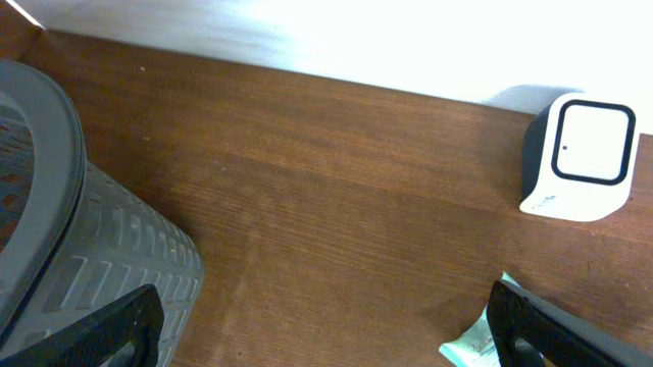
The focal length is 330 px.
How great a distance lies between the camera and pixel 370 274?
391 millimetres

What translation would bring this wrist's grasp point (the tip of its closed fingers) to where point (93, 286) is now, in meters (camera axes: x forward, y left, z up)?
(0.100, 0.139, -0.027)

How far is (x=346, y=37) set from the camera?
41.5cm

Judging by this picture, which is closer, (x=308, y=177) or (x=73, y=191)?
(x=73, y=191)

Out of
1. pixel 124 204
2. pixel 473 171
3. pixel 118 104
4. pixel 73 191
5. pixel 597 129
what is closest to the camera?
pixel 73 191

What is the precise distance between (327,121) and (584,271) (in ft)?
1.19

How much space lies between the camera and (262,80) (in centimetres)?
49.7

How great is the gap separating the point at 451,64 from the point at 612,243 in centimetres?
28.5

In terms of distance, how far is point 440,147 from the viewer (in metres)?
0.44

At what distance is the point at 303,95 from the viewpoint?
0.48 meters

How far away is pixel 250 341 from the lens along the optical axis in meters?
0.37

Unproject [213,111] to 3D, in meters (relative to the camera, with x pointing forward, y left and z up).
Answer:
(0.483, 0.167, 0.106)

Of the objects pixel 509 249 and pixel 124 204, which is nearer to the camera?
pixel 124 204

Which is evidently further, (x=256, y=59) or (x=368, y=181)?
(x=256, y=59)

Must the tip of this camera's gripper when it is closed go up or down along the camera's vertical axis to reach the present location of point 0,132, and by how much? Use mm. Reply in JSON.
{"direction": "up", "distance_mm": 75}

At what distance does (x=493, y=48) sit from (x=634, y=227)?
27.3 centimetres

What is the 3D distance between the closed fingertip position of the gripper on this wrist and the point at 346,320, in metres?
0.31

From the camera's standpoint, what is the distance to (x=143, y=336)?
0.09m

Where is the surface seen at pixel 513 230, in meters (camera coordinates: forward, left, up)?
(0.398, -0.225, -0.056)

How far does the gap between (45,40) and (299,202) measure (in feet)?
1.74

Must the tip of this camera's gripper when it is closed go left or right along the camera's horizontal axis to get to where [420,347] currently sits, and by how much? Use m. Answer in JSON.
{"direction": "right", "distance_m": 0.103}

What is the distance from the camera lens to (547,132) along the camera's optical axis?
0.36 metres

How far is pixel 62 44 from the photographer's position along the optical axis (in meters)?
0.55

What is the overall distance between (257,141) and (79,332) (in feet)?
1.34

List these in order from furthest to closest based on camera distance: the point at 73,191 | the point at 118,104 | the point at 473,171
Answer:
the point at 118,104 > the point at 473,171 > the point at 73,191

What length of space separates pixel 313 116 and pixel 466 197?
0.23 m

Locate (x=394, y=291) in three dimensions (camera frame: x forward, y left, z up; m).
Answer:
(0.383, -0.077, -0.124)
